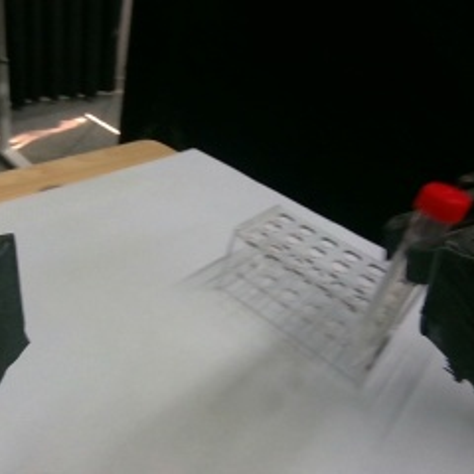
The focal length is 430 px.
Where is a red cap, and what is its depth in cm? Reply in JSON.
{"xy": [445, 202], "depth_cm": 20.0}
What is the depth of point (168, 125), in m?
1.620
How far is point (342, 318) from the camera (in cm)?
34.0
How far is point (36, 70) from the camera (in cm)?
226.3
